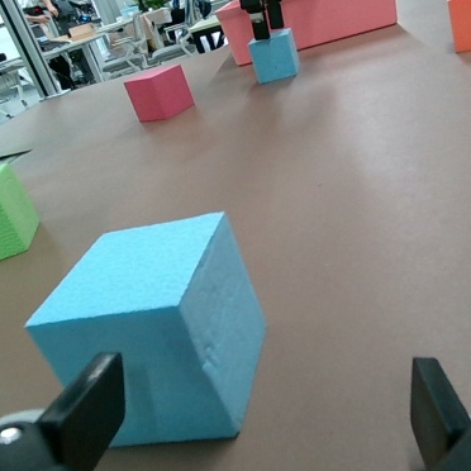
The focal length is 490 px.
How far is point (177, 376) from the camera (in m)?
0.166
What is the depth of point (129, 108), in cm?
83.4
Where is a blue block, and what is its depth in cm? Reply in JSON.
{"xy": [158, 294], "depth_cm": 16.1}
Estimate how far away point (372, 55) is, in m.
0.708
